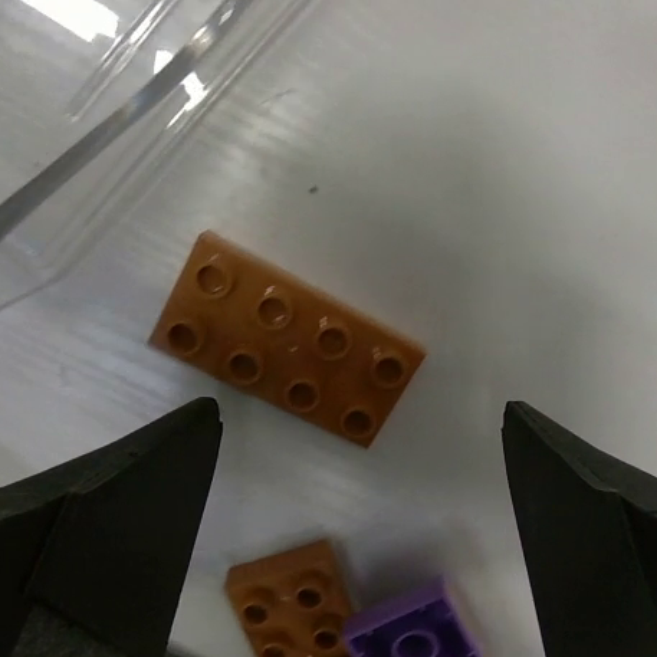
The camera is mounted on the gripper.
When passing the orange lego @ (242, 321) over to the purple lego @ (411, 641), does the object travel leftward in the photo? No.
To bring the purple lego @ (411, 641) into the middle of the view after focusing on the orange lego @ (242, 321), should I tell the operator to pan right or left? Right.
